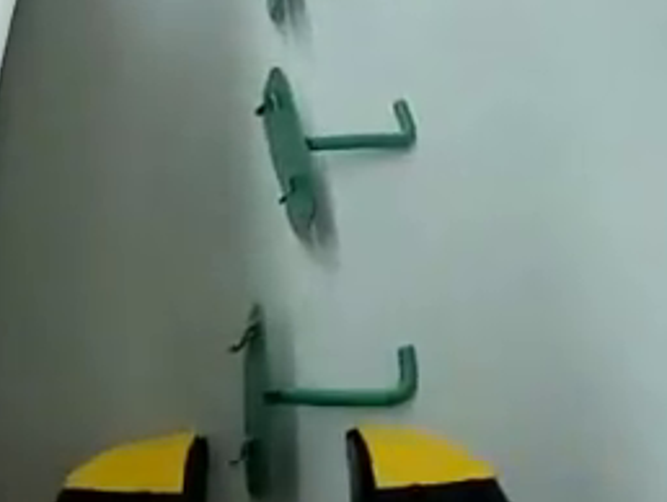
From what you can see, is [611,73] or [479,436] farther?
[611,73]

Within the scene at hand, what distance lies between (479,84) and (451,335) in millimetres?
80

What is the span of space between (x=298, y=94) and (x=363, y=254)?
5.2 centimetres

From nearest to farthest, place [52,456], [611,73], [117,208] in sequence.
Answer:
[52,456] < [117,208] < [611,73]

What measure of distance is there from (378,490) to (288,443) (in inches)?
1.80

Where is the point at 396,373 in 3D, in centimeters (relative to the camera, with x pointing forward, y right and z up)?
(13.6, 1.6, -3.1)

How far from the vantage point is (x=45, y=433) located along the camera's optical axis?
0.407 ft

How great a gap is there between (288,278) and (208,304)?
0.022 m

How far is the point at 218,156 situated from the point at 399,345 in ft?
0.236

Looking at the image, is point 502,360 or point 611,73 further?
point 611,73

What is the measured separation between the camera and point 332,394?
132 millimetres

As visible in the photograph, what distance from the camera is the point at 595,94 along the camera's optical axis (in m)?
0.168

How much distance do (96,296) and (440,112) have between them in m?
0.113

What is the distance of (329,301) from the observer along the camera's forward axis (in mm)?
141

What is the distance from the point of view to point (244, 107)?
0.156m

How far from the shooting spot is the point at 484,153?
157 mm

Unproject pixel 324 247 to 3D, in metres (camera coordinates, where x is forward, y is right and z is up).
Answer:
(0.145, -0.002, 0.001)

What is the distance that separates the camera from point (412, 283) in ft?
0.473

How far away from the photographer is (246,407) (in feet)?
0.429

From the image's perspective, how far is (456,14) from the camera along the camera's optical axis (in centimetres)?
17.3

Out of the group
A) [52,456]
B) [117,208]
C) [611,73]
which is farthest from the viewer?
[611,73]

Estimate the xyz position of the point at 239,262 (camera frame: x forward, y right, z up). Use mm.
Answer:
(142, -25, -3)
